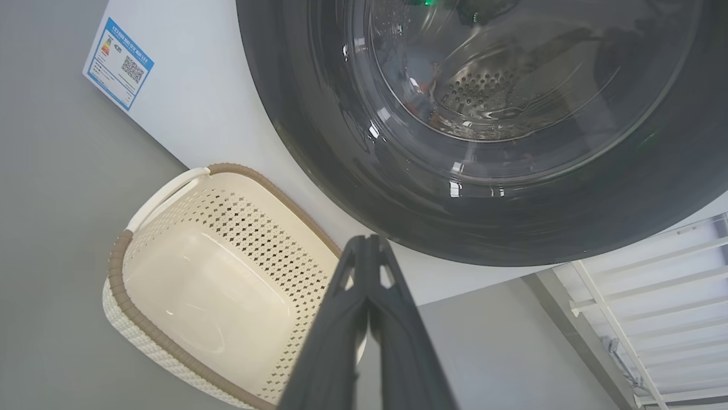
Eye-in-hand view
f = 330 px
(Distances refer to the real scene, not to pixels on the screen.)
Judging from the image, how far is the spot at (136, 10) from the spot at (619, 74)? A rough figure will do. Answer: 482mm.
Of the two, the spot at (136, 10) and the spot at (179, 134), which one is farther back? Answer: The spot at (179, 134).
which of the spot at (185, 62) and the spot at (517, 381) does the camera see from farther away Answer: The spot at (517, 381).
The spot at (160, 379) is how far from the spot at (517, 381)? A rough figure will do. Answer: 999mm.
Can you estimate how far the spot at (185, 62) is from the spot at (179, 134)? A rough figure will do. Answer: 110mm.
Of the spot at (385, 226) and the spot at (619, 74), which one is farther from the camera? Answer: The spot at (385, 226).
